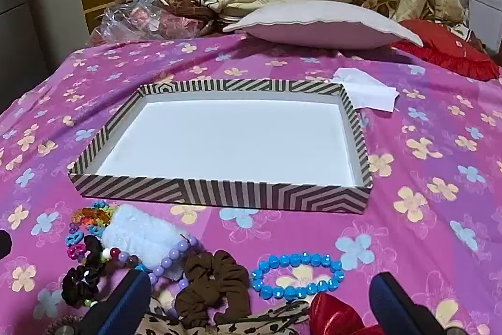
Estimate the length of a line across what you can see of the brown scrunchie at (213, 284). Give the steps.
Real span ≈ 5.0 cm
Edge pixels: (181, 290), (249, 287)
Span in pixels = √((249 - 181)² + (290 - 287)²) = 68 px
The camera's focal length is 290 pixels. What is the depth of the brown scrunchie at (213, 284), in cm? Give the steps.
Depth = focal length · real span / span in pixels = 290 · 5.0 / 68 = 21.3 cm
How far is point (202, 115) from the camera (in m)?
0.408
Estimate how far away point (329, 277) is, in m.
0.226
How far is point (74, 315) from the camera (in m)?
0.200
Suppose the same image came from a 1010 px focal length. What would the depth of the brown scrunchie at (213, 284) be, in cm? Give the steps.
Depth = focal length · real span / span in pixels = 1010 · 5.0 / 68 = 74.3 cm
